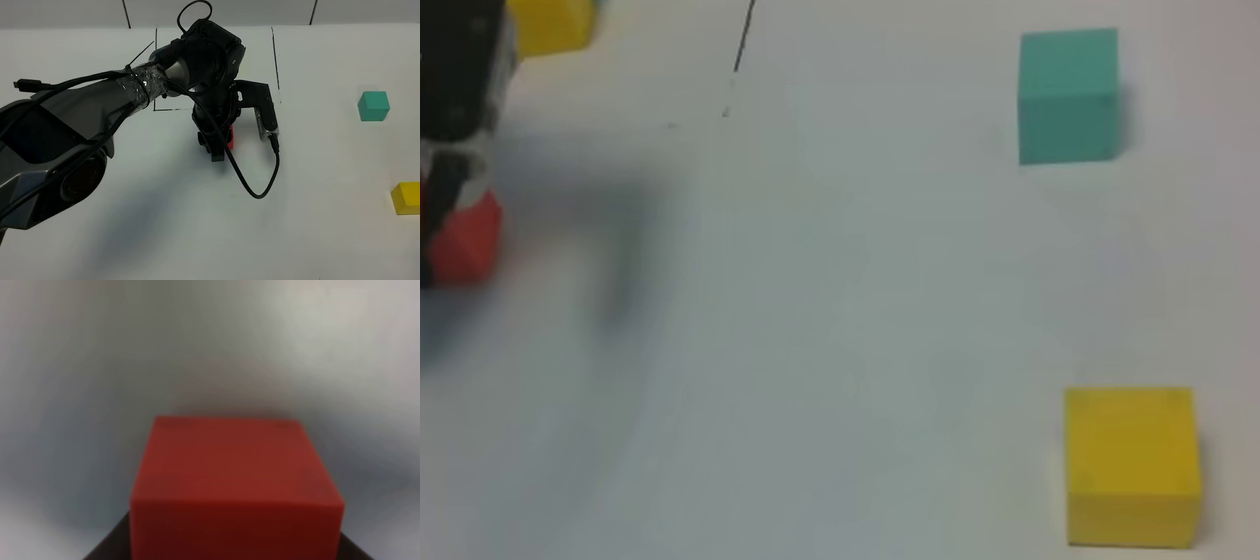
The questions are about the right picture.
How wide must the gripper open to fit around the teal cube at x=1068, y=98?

approx. 0.039 m

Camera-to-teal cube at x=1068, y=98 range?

approx. 0.434 m

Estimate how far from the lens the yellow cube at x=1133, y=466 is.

approx. 0.335 m

